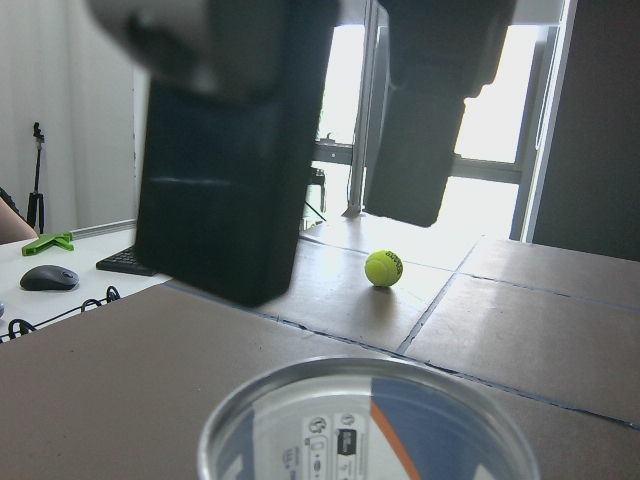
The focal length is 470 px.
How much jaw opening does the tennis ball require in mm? 63 mm
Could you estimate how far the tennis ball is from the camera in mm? 796 mm
